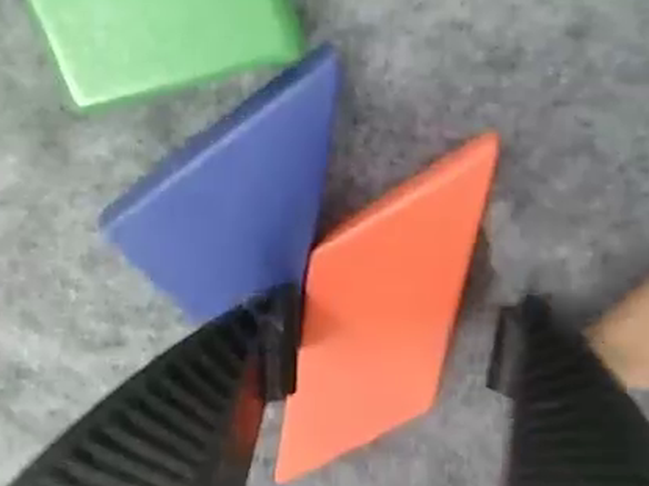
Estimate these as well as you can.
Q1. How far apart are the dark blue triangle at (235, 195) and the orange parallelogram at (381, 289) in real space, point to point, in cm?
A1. About 2.9 cm

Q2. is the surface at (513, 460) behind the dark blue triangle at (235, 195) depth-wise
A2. No

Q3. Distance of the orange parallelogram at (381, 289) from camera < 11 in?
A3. Yes

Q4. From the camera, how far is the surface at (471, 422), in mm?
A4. About 138 mm

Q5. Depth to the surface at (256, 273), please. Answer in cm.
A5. About 12.0 cm

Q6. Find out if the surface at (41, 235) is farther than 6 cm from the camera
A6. Yes

